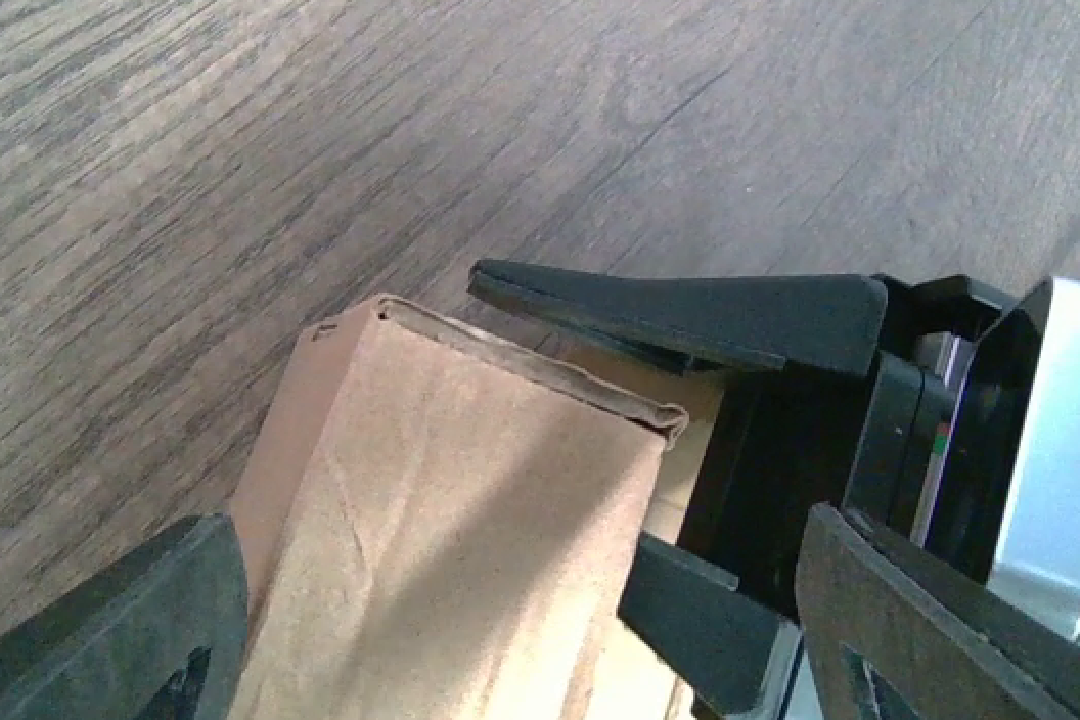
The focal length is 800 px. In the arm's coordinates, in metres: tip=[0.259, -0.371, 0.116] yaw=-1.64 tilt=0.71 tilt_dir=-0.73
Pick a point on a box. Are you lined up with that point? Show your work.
Box: at (442, 496)
Spot straight below the gripper: (419, 510)
Gap right in the picture ≈ 0.004 m
Gap up in the picture ≈ 0.002 m
Picture right, in the arm's axes = (cos(yaw), sin(yaw)) = (cos(-1.64), sin(-1.64)) = (-0.069, -0.998)
Picture up, in the arm's axes = (-sin(yaw), cos(yaw)) = (0.998, -0.069)
Move = gap right × picture right + gap up × picture up = 0.004 × (-0.069, -0.998) + 0.002 × (0.998, -0.069) = (0.002, -0.004) m
Goal = tip + move = (0.259, -0.371) + (0.002, -0.004) = (0.261, -0.375) m
Distance to move = √(0.002² + (-0.004)²) = 0.004 m
Lined up (within 0.02 m)? 0.004 < 0.02, so yes
